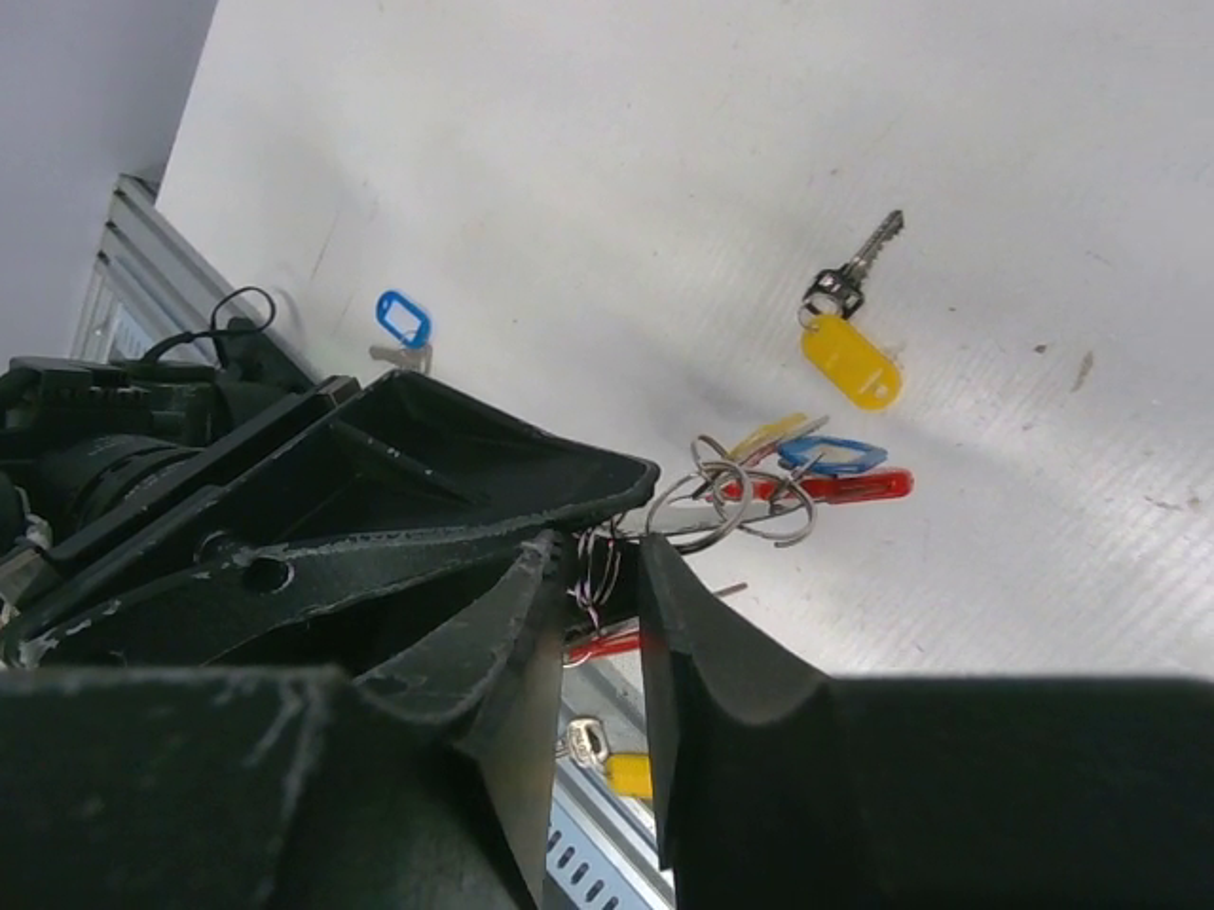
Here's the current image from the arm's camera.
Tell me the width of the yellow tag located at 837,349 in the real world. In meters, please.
0.021 m
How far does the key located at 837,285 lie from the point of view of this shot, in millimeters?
311 mm
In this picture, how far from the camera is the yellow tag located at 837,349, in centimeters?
30.9 cm
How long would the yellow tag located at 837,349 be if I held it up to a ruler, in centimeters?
4.7 cm
